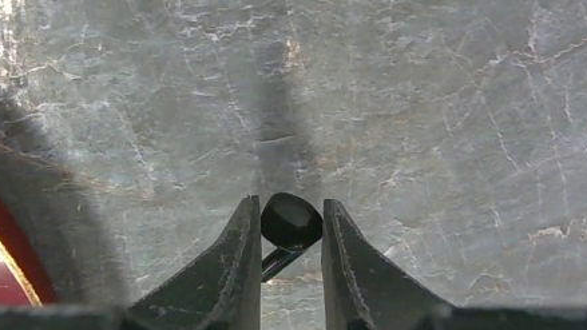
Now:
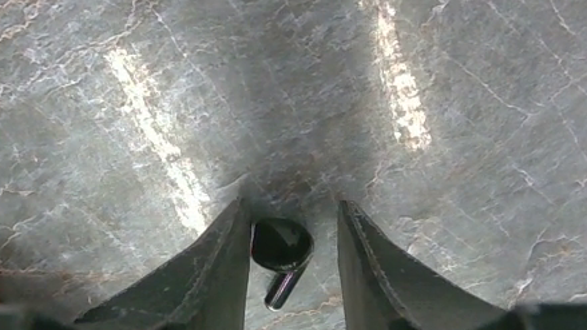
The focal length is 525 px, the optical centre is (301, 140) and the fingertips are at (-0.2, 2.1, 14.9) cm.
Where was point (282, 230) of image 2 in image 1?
[296, 208]
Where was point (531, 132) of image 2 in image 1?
[514, 184]
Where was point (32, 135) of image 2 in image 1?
[109, 24]
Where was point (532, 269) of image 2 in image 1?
[470, 296]
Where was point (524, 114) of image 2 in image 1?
[516, 168]
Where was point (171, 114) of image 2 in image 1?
[252, 58]
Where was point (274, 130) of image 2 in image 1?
[331, 107]
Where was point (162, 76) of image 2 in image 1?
[260, 22]
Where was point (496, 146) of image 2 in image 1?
[487, 186]
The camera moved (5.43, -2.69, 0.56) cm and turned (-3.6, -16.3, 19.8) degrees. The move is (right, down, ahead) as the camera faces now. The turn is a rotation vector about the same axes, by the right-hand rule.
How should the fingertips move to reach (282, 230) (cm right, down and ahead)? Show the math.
Same point in image 1: (296, 208)
Lens distortion: small
With the camera's turn undone = (296, 208) rotated by (3.6, 16.3, -19.8) degrees = (465, 149)
Shift in x = 465 - 282 = 183 px
Pixels from centre = 465 - 301 = 164 px
Depth = (focal length * move right - pixels from centre * move ahead) / shift = (525 * 5.43 - 164 * 0.56) / 183 = (2850.75 - 91.84) / 183 = 2758.91 / 183 = 15.1 cm
Right of the camera = (x - centre x) * depth / focal length = (282 - 301) * 15.1 / 525 = -0.5 cm
Down from the camera = (y - centre y) * depth / focal length = (230 - 140) * 15.1 / 525 = 2.6 cm
From the fingertips = (right, down, depth) - fingertips = (-0.5, 2.6, 15.1) - (-0.2, 2.1, 14.9) = (-0.3, 0.5, 0.2) cm
Between the fingers? yes
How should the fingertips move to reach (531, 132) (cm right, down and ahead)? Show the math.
Same point in image 1: (514, 184)
Lens distortion: small
With the camera's turn undone = (514, 184) rotated by (3.6, 16.3, -19.8) degrees = (711, 39)
Shift in x = 711 - 531 = 180 px
Pixels from centre = 711 - 301 = 410 px
Depth = (focal length * move right - pixels from centre * move ahead) / shift = (525 * 5.43 - 410 * 0.56) / 180 = (2850.75 - 229.6) / 180 = 2621.15 / 180 = 14.6 cm
Right of the camera = (x - centre x) * depth / focal length = (531 - 301) * 14.6 / 525 = 6.4 cm
Down from the camera = (y - centre y) * depth / focal length = (132 - 140) * 14.6 / 525 = -0.2 cm
From the fingertips = (right, down, depth) - fingertips = (6.4, -0.2, 14.6) - (-0.2, 2.1, 14.9) = (6.6, -2.3, -0.3) cm
Between the fingers? no
